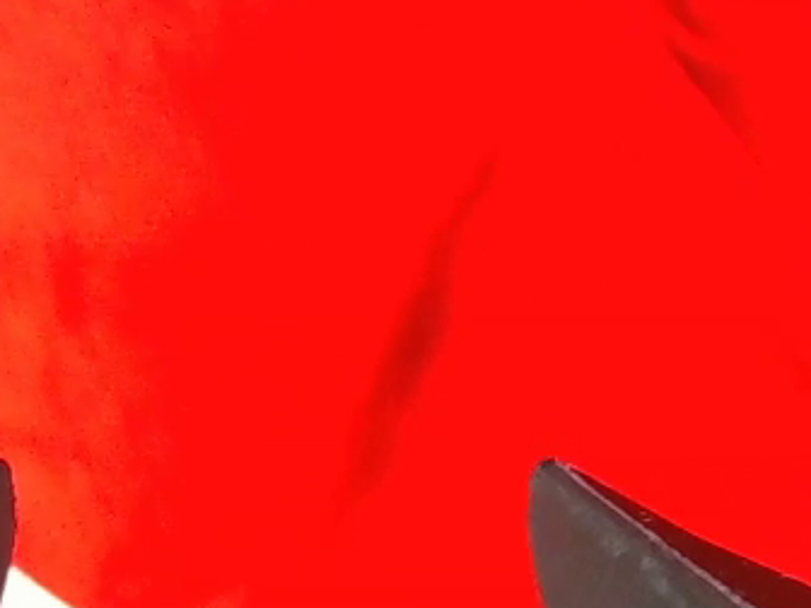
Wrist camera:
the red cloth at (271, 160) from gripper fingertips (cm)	8.4
